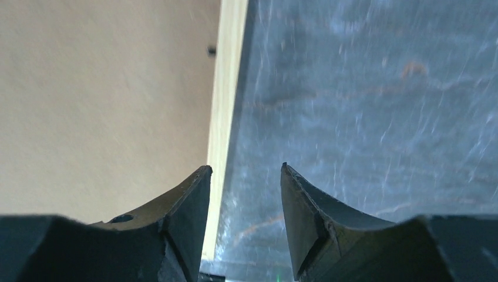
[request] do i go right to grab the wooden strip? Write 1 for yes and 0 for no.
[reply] 0
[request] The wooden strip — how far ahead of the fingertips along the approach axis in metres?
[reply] Approx. 0.060 m
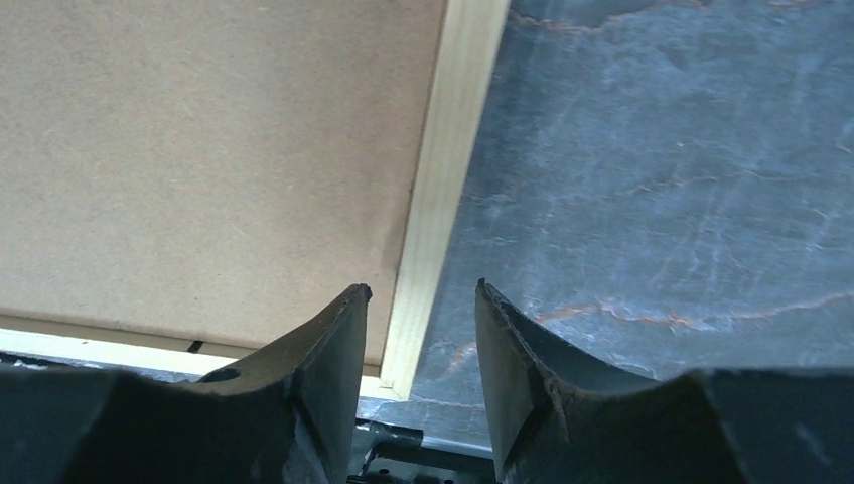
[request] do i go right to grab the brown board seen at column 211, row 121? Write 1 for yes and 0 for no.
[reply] 0
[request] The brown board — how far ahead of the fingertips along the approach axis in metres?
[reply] Approx. 0.036 m
